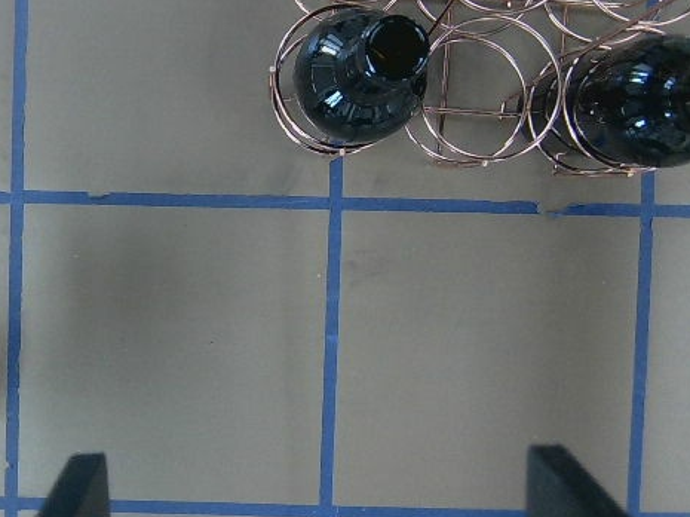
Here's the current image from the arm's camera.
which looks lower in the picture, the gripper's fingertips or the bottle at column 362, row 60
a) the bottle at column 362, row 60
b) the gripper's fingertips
b

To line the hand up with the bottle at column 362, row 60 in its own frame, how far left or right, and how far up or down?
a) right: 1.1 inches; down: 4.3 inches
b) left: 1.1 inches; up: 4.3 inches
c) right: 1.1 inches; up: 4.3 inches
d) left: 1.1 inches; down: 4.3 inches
c

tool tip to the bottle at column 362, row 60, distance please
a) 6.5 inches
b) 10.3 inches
a

